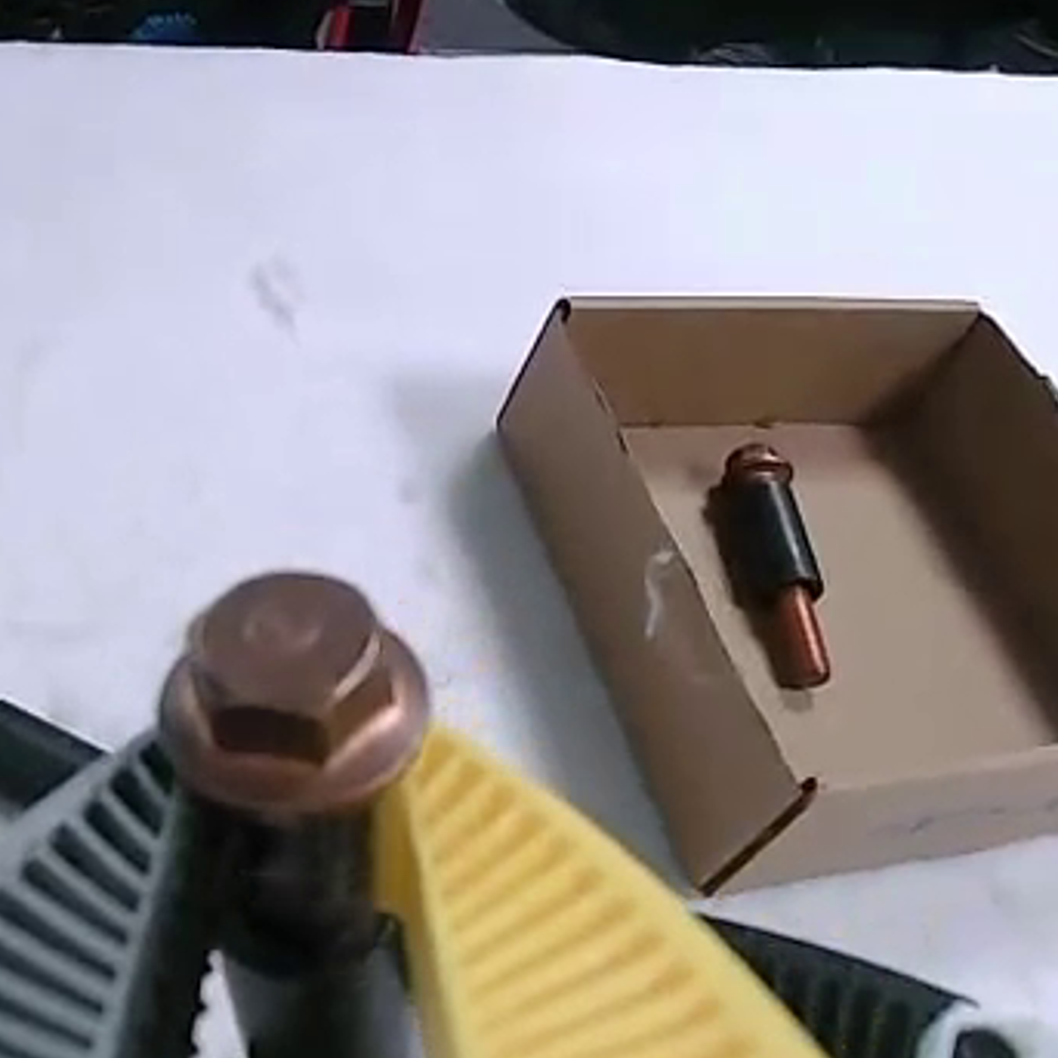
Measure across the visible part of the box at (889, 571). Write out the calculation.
Real size ≈ 15.5 cm
Edges: (775, 300), (1004, 843)
Size in the image = √((1004 - 775)² + (843 - 300)²) = 589 px
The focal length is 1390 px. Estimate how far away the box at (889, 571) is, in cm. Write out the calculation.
Distance from the camera = focal length × real size / size in the image = 1390 × 15.5 / 589 = 36.6 cm
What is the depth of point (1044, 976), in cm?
33.4
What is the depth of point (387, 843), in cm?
11.3
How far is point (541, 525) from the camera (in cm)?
37.6
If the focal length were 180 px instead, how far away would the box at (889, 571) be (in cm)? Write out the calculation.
Distance from the camera = focal length × real size / size in the image = 180 × 15.5 / 589 = 4.7 cm
